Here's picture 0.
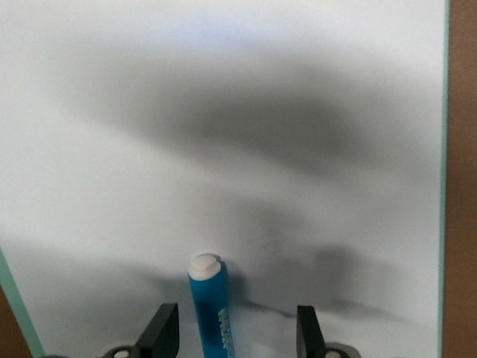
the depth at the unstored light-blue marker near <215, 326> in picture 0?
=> about 164 mm
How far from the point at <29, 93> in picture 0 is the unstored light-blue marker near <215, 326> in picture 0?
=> about 131 mm
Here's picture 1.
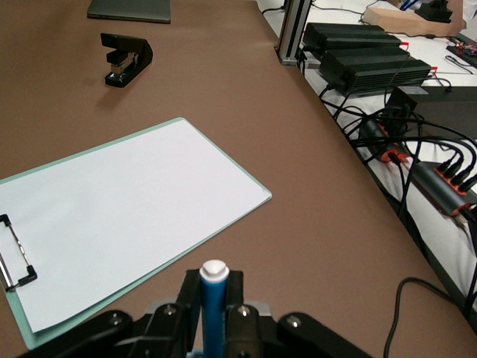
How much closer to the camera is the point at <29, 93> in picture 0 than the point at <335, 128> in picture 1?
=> 411 mm
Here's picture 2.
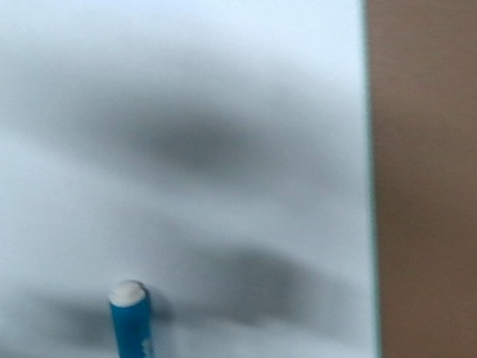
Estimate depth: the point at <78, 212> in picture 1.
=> about 352 mm
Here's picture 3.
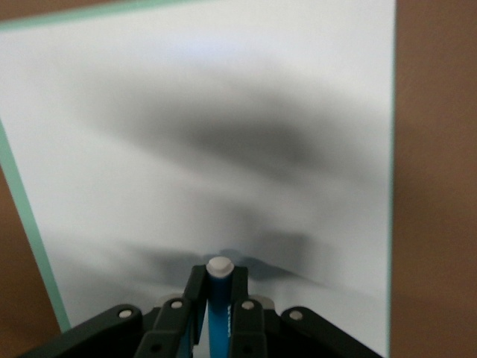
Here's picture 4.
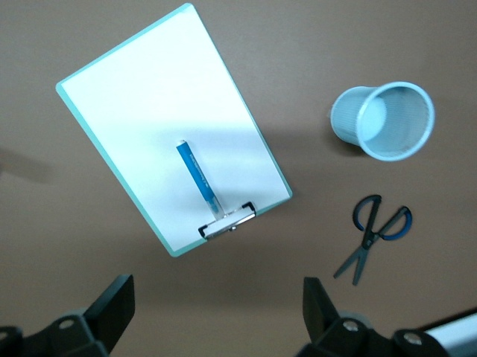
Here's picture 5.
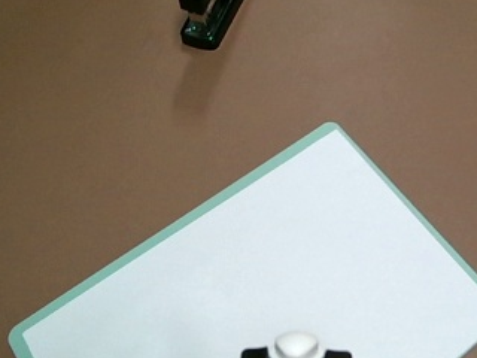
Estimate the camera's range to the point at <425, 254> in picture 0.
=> about 157 mm
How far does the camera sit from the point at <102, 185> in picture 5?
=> about 516 mm
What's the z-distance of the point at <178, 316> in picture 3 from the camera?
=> about 111 mm
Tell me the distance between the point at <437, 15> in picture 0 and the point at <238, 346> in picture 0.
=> about 175 mm
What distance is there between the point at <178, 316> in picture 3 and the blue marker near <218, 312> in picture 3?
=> about 49 mm
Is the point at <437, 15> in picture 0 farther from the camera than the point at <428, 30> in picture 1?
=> no
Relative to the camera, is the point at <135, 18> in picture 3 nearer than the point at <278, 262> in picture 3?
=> yes
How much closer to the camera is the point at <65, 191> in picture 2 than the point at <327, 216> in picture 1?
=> 204 mm
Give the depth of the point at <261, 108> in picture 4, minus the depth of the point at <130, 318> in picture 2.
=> 209 mm
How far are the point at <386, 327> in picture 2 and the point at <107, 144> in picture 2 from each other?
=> about 149 mm
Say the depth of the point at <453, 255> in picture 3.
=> about 165 mm
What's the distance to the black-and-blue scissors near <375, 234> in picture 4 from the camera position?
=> about 468 mm
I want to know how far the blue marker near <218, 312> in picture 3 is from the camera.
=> about 154 mm
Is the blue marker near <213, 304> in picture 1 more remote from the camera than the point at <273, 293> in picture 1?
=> no
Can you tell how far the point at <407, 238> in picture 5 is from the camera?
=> about 445 mm
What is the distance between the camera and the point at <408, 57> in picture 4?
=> about 399 mm
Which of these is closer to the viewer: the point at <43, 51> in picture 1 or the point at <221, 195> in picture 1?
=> the point at <221, 195> in picture 1
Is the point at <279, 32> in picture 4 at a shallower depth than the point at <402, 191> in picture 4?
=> yes
